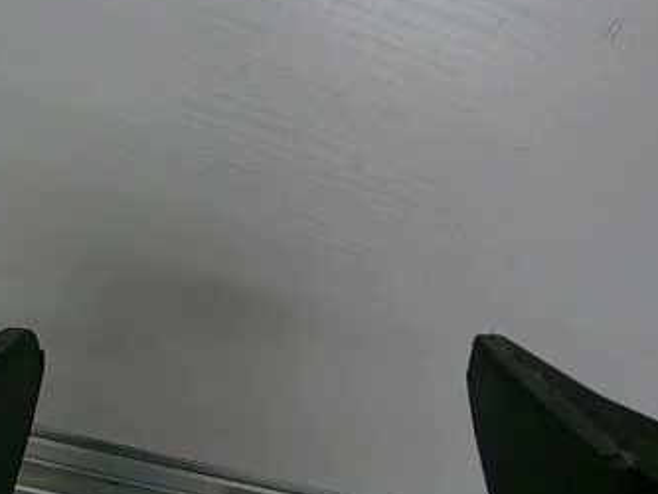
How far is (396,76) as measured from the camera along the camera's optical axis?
0.885ft

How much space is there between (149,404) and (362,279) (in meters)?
0.097

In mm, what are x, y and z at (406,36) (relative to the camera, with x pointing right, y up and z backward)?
(26, 71, -266)

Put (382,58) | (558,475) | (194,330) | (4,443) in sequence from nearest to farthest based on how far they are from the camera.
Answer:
(558,475) < (4,443) < (382,58) < (194,330)

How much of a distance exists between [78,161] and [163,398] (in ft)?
0.321

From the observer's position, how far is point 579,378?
31.4 centimetres

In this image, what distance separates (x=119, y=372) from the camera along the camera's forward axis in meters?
0.295

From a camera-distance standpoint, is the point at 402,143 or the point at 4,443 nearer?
the point at 4,443

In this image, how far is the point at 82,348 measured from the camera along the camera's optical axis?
0.290m

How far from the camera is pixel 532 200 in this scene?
0.947 ft

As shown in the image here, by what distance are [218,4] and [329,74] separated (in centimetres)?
4.4

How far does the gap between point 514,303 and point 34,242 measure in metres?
0.181

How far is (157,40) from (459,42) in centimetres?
10.2

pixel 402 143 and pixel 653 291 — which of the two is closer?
pixel 402 143

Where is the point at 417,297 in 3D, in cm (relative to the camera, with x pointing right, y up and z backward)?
(3.3, -1.9, -29.6)

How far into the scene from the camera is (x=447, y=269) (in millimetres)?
294

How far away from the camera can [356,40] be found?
0.867 feet

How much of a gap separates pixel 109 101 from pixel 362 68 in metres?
0.087

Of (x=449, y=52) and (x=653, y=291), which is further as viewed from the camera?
(x=653, y=291)

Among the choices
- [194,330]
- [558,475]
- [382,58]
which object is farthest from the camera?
[194,330]

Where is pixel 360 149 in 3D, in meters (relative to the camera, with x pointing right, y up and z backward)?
(0.011, 0.034, -0.276)

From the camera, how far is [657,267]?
0.992 ft

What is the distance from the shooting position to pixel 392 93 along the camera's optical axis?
0.271 meters
